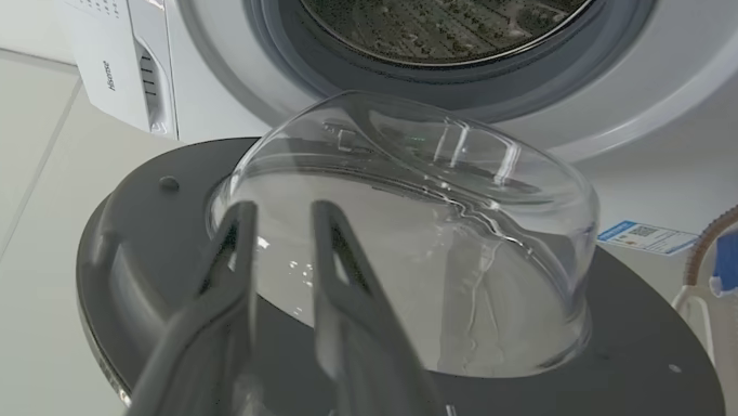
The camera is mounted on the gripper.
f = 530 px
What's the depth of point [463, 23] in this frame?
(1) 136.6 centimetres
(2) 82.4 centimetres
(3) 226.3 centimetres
2
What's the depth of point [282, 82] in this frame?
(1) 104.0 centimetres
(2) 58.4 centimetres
2
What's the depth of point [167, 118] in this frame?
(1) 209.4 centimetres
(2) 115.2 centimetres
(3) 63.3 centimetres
3
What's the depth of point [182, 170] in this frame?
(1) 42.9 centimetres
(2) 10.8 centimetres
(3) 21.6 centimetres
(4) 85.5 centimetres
1
